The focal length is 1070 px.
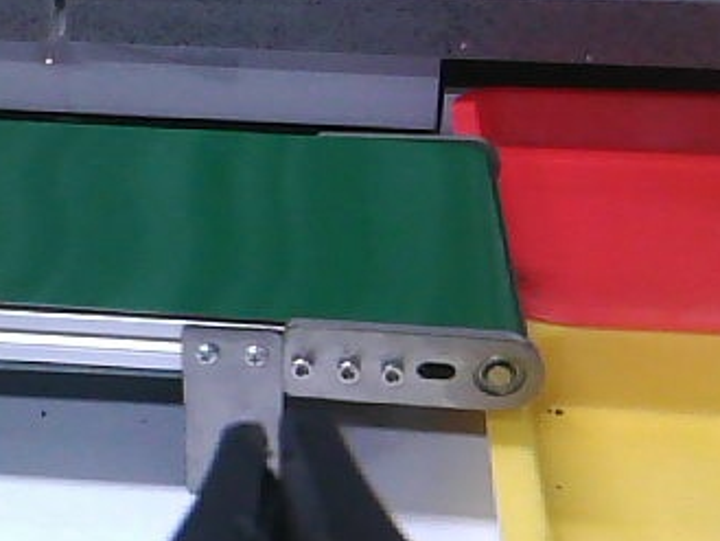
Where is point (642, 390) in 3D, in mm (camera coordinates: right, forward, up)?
(106, 423, -45)

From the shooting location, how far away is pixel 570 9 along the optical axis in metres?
0.59

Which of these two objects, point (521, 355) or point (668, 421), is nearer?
point (521, 355)

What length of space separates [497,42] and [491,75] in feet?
0.10

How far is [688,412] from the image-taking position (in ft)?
1.39

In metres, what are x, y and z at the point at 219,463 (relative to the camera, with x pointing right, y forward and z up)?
(-0.013, 0.102, -0.018)

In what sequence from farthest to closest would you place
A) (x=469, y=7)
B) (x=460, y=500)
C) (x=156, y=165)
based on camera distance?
(x=469, y=7), (x=156, y=165), (x=460, y=500)

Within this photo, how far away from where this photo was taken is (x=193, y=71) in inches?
24.83

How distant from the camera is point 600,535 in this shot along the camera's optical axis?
36.6cm

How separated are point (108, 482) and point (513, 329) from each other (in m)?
0.15

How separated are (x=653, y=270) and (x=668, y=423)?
0.11 meters

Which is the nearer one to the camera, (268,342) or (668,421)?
(268,342)

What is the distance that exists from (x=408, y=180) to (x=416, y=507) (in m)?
0.13

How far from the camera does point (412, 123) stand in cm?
64.6

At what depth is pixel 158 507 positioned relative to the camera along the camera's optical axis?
0.37 m

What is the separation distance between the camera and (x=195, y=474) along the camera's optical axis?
372mm

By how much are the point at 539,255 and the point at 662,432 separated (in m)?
0.13

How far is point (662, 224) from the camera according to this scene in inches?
21.81

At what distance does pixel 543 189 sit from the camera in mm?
584

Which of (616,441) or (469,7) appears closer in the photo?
(616,441)

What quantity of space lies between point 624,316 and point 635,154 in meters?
0.23

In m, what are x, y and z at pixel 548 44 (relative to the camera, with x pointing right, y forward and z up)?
(0.103, 0.598, 0.124)

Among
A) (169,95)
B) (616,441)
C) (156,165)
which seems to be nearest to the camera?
(616,441)
